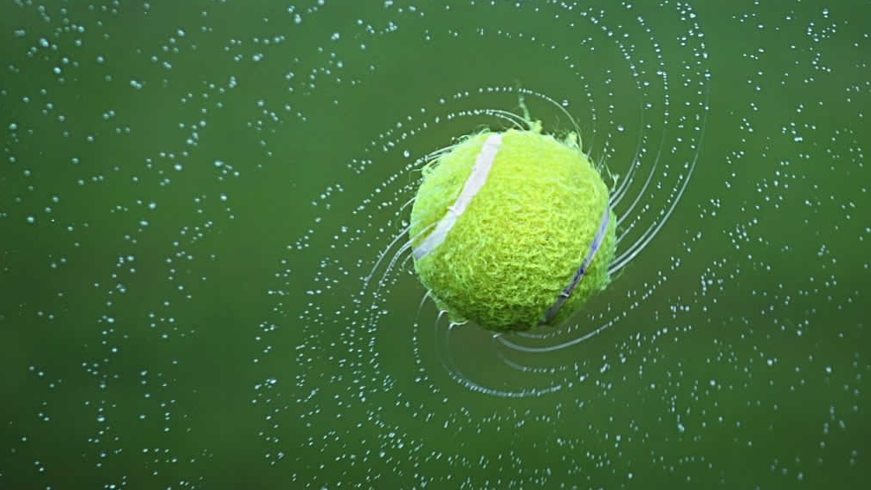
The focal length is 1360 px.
**Question:** What's the yellow-green tennis ball located at (x=512, y=231)'s width?
**Answer:** 6.7 cm

